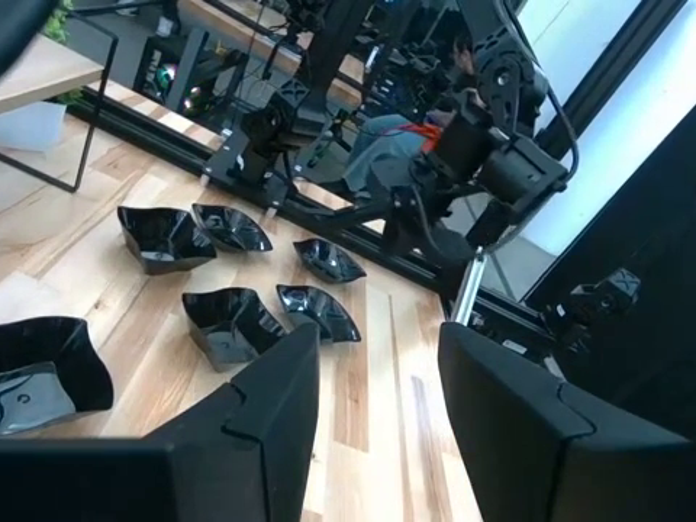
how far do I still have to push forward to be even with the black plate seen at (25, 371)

approximately 18.7 cm

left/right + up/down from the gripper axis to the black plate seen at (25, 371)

23.3 cm to the left, then 12.8 cm down

